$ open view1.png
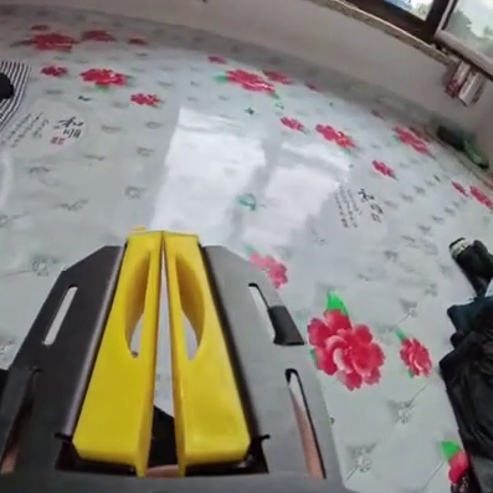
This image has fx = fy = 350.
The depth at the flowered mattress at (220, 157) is 88.1 centimetres.
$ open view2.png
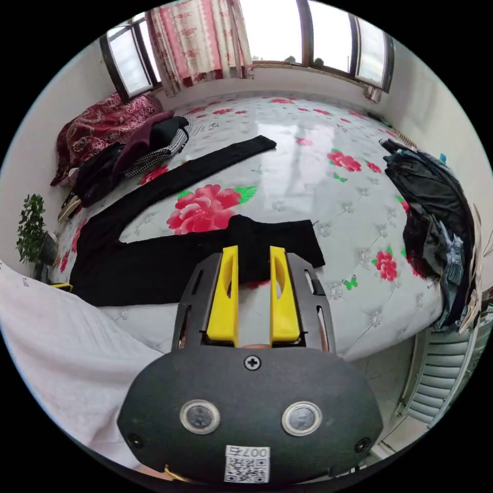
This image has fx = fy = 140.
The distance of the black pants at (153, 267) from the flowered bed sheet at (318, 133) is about 95.0 centimetres.
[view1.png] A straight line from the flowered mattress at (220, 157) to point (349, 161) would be 49.7 centimetres long.
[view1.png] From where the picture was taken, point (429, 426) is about 56.5 centimetres away.
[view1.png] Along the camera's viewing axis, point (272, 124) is 113.7 centimetres out.
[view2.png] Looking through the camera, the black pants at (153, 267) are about 33.6 centimetres away.
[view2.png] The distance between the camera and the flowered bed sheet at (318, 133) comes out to 56.3 centimetres.
